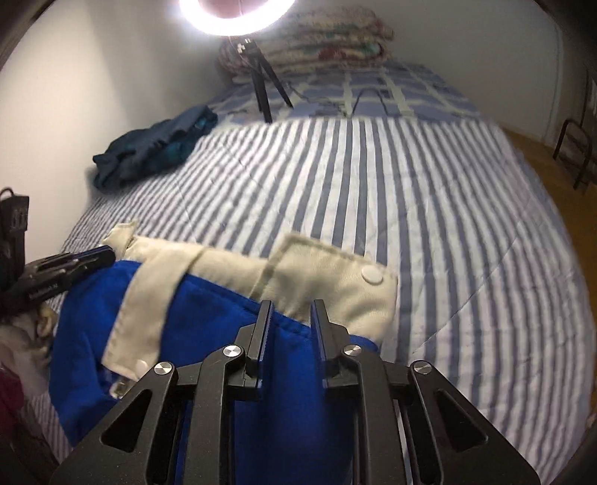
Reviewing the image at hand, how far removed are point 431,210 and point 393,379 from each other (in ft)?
0.65

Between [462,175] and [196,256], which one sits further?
[462,175]

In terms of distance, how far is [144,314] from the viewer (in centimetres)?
14.6

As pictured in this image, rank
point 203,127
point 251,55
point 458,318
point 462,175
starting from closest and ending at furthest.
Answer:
point 458,318 → point 462,175 → point 251,55 → point 203,127

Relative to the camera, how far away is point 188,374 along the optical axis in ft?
0.23

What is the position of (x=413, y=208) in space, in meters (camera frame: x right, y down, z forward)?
(0.125, -0.041, 0.215)

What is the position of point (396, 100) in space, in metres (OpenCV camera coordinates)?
(0.260, -0.374, 0.454)

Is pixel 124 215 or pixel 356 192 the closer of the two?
pixel 356 192

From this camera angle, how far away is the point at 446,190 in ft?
0.72

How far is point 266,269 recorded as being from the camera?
14.9cm

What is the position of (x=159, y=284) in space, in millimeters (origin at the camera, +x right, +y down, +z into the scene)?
(-104, 28, 155)

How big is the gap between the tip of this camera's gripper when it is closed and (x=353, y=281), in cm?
3.9

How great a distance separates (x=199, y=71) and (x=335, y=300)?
1.05m

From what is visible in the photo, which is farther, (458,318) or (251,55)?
(251,55)

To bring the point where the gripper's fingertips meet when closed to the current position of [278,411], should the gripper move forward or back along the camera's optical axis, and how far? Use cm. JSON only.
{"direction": "back", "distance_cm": 3.0}

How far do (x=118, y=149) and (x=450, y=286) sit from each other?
648mm

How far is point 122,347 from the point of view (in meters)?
0.13

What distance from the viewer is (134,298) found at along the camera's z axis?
0.501ft

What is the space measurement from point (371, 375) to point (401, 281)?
0.13 meters

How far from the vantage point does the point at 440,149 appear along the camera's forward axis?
0.872 ft

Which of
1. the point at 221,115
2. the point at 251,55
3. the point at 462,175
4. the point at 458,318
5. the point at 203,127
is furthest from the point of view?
the point at 221,115

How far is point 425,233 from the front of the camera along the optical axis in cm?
19.4

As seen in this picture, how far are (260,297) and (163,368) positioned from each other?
8.1 centimetres

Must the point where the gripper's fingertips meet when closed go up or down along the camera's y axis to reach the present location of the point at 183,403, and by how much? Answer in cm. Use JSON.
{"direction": "down", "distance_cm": 2.0}

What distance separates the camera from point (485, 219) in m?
0.18

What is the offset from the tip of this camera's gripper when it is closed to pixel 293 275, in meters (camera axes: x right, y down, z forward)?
(-0.001, -0.019, 0.015)

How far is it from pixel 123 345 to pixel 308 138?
1.219 feet
